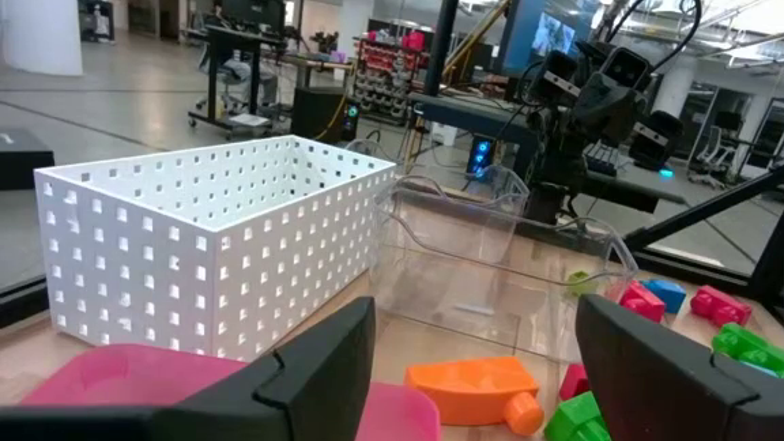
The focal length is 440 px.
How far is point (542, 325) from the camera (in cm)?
41.6
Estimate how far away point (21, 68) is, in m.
3.89
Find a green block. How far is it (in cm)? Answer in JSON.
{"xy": [737, 342], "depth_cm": 49.2}
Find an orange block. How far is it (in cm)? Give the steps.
Location: (482, 389)
Opposite edges: (473, 360), (473, 425)
Apparent size = 425 − 360 = 65 px
Physical size ≈ 4.7 cm
Distance from the camera = focal length × physical size ÷ apparent size = 440 × 4.7 ÷ 65 = 31.8 cm
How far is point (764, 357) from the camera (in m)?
0.47
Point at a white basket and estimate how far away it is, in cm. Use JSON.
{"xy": [207, 240], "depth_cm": 25.9}
